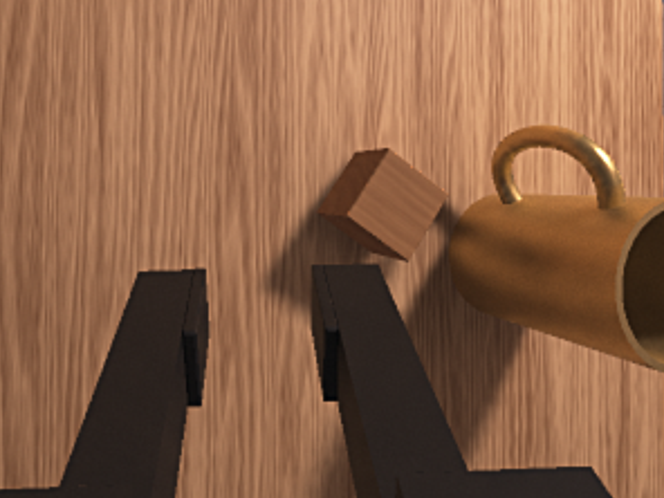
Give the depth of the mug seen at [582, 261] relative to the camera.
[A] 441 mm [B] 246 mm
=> B
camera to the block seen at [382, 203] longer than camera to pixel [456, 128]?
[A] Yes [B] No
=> B
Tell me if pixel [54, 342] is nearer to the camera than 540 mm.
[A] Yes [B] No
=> A
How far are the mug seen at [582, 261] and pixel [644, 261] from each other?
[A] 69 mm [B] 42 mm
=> A
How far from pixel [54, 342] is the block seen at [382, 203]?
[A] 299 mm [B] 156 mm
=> B
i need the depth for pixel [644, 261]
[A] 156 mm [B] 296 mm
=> B
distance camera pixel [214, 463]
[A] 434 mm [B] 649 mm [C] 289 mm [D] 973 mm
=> C
